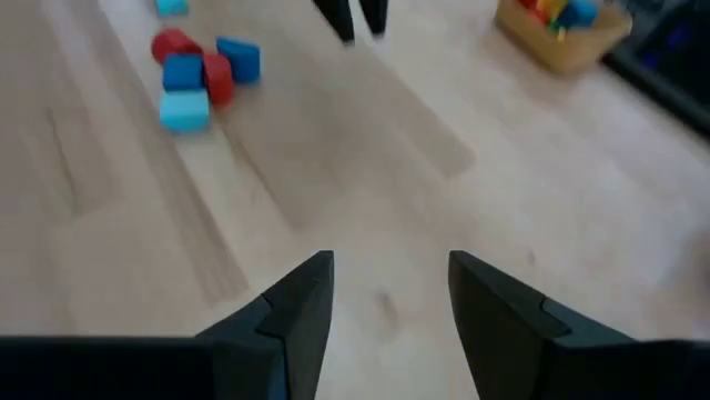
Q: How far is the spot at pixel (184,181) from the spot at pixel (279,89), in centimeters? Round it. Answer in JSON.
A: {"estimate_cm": 13}
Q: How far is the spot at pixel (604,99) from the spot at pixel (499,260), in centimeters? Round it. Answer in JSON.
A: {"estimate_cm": 31}
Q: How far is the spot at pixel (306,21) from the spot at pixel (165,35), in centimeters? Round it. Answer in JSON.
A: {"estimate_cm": 16}
